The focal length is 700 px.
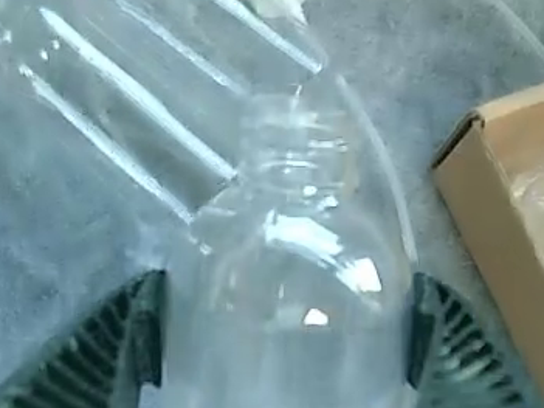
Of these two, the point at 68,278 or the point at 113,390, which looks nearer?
the point at 113,390

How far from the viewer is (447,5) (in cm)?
27.4

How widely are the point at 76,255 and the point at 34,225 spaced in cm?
1.7

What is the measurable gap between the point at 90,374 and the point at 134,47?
0.563ft

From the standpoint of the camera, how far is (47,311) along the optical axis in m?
0.212

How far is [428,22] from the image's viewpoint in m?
0.270

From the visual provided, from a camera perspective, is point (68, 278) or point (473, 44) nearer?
point (68, 278)

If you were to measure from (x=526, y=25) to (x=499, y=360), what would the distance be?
0.674ft

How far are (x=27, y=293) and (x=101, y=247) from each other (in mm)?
26

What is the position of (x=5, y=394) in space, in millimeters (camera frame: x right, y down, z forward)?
(-35, 25, 92)

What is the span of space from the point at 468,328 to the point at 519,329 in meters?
0.115

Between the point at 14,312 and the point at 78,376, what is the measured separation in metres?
0.123

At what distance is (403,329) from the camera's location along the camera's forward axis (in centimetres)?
12.5

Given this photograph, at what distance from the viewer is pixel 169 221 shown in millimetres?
227

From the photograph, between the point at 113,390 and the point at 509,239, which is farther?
the point at 509,239

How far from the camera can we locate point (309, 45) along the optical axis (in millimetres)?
259

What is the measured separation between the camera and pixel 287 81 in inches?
9.93

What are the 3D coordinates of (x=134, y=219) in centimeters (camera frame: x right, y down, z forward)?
(-4.5, 0.5, 22.6)

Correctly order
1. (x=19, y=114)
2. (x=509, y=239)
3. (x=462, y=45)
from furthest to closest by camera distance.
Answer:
(x=462, y=45), (x=19, y=114), (x=509, y=239)

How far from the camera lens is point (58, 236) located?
0.220 meters

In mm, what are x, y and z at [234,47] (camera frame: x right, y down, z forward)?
(-14, -58, 255)

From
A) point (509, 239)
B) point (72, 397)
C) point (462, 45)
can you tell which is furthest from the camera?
point (462, 45)

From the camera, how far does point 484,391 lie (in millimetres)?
98
